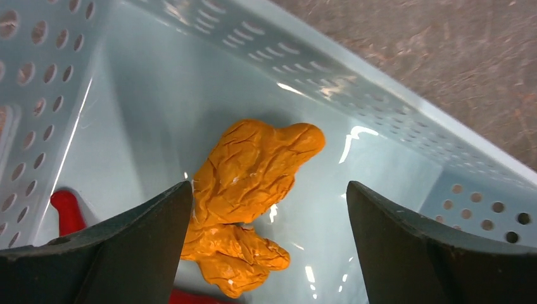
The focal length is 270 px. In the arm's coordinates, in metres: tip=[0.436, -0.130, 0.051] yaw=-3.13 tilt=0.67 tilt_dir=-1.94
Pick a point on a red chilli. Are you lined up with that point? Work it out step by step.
Red chilli: at (67, 209)
Going straight down, the gripper lands at: (264, 181)
Gap right in the picture ≈ -0.108 m
Gap up in the picture ≈ -0.013 m
Picture right, in the arm's axes = (cos(yaw), sin(yaw)) = (cos(-3.13), sin(-3.13)) = (-1.000, -0.012)
Picture up, in the arm's axes = (-sin(yaw), cos(yaw)) = (0.012, -1.000)
Move = gap right · picture right + gap up · picture up = -0.108 · (-1.000, -0.012) + (-0.013) · (0.012, -1.000) = (0.108, 0.014) m
Goal = tip + move = (0.436, -0.130) + (0.108, 0.014) = (0.544, -0.116) m
Distance to move = √(0.108² + 0.014²) = 0.109 m
Lined up (within 0.02 m)? 0.109 ≥ 0.02, so no
